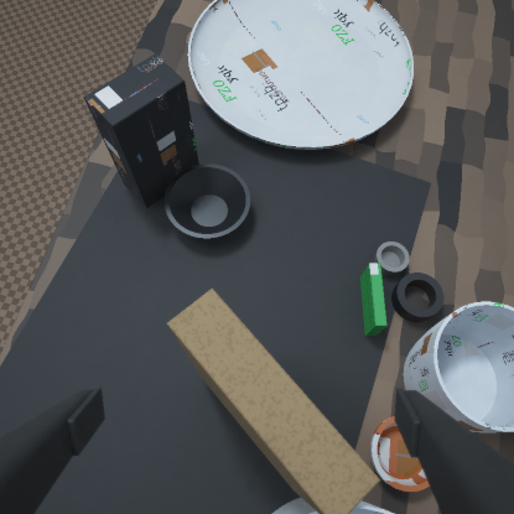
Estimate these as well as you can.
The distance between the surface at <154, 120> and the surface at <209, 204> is 4.5 inches.
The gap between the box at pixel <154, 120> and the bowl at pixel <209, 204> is 0.2 inches.
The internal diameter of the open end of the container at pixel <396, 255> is 1.0 inches.
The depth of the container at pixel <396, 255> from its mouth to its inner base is 0.5 inches.
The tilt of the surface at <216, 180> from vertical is 42 degrees.
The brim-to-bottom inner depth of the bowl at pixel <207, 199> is 0.9 inches.
